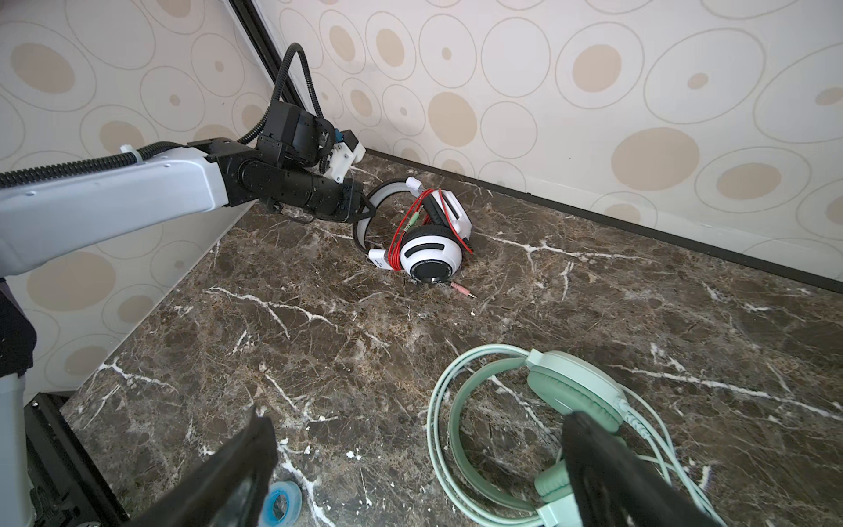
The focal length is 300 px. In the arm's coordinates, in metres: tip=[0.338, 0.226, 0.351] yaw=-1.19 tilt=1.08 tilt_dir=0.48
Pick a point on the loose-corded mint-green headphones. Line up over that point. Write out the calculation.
Loose-corded mint-green headphones: pixel (570, 396)
Spot straight below the gripper: (464, 462)
Error right in the image ≈ 0.117 m
Error up in the image ≈ 0.051 m
Image right, in the arm's axes = (cos(yaw), sin(yaw)) = (cos(-1.19), sin(-1.19)) = (0.372, -0.928)
Image up, in the arm's axes = (-sin(yaw), cos(yaw)) = (0.928, 0.372)
Move = error right × image right + error up × image up = 0.117 × (0.372, -0.928) + 0.051 × (0.928, 0.372) = (0.091, -0.090) m
New position = tip + move = (0.338, 0.226) + (0.091, -0.090) = (0.429, 0.136) m
Distance to move = √(0.091² + (-0.090)²) = 0.128 m
Already lined up (within 0.02 m)? 0.128 ≥ 0.02, so no
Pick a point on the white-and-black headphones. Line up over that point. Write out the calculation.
White-and-black headphones: pixel (430, 255)
Spot straight below the gripper: (464, 462)
Error right in the image ≈ -0.024 m
Error up in the image ≈ 0.239 m
Image right, in the arm's axes = (cos(yaw), sin(yaw)) = (cos(-1.19), sin(-1.19)) = (0.372, -0.928)
Image up, in the arm's axes = (-sin(yaw), cos(yaw)) = (0.928, 0.372)
Move = error right × image right + error up × image up = -0.024 × (0.372, -0.928) + 0.239 × (0.928, 0.372) = (0.213, 0.111) m
New position = tip + move = (0.338, 0.226) + (0.213, 0.111) = (0.551, 0.337) m
Distance to move = √(0.213² + 0.111²) = 0.240 m
Already lined up (within 0.02 m)? 0.240 ≥ 0.02, so no
